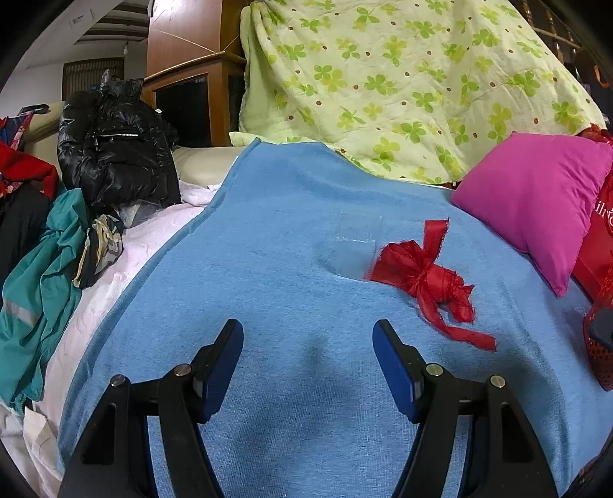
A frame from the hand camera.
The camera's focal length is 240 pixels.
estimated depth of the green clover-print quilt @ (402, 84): 70.9cm
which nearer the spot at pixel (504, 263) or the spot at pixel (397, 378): the spot at pixel (397, 378)
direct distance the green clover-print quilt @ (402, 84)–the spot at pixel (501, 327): 92.1cm
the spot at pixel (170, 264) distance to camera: 29.6cm
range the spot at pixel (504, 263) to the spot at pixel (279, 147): 57.0cm
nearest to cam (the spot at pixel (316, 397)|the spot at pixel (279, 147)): the spot at pixel (316, 397)
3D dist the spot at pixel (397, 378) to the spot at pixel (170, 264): 31.9cm
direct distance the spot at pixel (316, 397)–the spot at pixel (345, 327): 7.9cm
